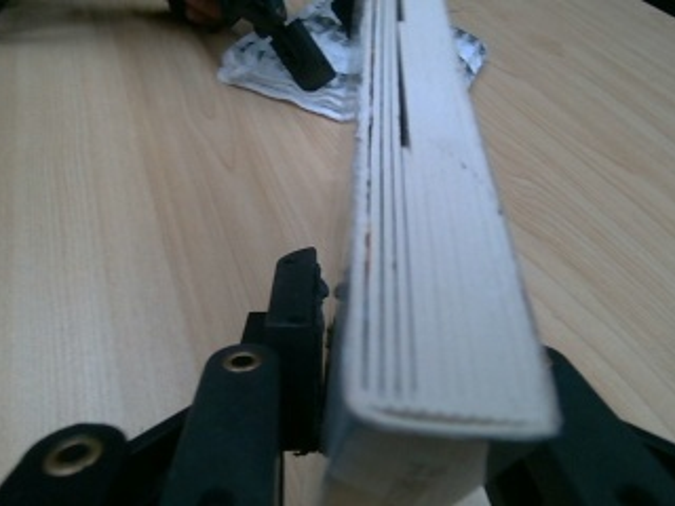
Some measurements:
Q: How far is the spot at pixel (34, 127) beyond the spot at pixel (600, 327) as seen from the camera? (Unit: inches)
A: 1.6 inches
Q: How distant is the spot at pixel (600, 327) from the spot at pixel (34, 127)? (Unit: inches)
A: 11.8 inches
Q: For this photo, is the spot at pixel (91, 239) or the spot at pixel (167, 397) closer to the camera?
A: the spot at pixel (167, 397)
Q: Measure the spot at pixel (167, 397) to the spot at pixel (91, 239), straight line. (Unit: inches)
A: 3.4 inches
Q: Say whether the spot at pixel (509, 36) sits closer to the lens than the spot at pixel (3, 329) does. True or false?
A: false
